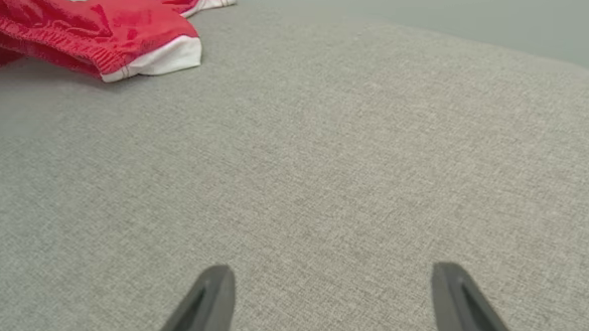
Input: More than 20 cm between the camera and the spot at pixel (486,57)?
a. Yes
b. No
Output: a
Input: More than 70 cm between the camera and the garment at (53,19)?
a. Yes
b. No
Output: b
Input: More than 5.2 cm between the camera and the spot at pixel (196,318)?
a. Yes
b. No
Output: a
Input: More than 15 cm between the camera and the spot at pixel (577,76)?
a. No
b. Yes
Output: b
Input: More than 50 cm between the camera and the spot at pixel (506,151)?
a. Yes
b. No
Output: b
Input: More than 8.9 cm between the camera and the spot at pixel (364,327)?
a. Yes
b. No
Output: a
